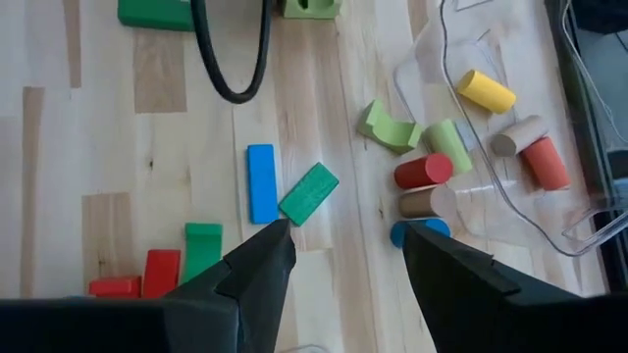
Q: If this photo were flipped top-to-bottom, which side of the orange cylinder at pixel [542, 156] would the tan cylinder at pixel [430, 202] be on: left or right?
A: left
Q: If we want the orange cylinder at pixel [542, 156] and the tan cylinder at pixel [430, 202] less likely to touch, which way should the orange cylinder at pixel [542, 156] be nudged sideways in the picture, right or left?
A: right
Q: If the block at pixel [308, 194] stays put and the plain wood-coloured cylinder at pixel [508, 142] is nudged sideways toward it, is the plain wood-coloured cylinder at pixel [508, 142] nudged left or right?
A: left
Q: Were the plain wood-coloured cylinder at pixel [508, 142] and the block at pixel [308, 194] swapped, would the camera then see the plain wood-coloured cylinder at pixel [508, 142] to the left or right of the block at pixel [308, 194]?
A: left
